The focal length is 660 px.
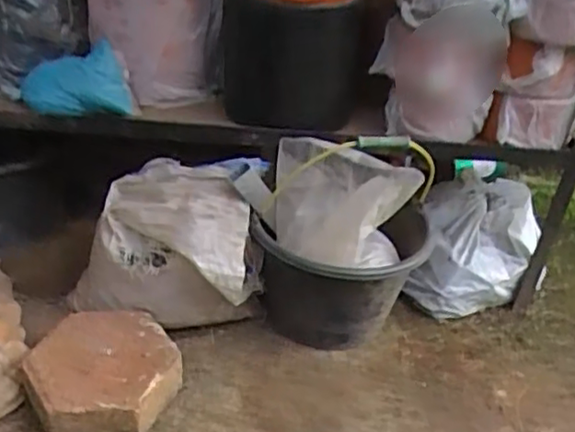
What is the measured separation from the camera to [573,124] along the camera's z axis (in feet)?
3.369

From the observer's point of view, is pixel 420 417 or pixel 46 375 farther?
pixel 420 417

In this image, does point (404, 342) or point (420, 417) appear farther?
point (404, 342)

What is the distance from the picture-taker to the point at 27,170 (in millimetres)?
1110

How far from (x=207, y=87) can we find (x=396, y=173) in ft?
1.146

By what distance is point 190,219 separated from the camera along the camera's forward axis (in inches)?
36.90

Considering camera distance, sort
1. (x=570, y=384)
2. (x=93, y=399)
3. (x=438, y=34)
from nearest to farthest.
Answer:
(x=93, y=399)
(x=438, y=34)
(x=570, y=384)

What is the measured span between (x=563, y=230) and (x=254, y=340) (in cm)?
79.6

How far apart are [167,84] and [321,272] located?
0.388 m

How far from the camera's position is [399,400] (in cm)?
101.9

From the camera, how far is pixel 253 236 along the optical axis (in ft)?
3.300

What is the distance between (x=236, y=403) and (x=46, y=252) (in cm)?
44.4

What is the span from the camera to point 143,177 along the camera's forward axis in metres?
1.001

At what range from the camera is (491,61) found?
0.981 metres

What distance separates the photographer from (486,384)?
3.478 ft

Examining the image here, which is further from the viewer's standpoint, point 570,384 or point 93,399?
point 570,384

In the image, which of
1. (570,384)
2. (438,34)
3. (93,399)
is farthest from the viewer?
(570,384)

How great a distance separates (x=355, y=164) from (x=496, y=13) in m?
0.291

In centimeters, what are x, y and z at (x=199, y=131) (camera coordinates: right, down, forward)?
(-13.2, -12.6, 98.0)

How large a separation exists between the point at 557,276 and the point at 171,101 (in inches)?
33.09

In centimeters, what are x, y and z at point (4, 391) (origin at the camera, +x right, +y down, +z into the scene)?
(-40.0, 24.8, 92.7)

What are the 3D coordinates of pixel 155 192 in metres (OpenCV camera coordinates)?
(-0.197, -0.036, 0.983)

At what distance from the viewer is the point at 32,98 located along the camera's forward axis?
0.927 meters
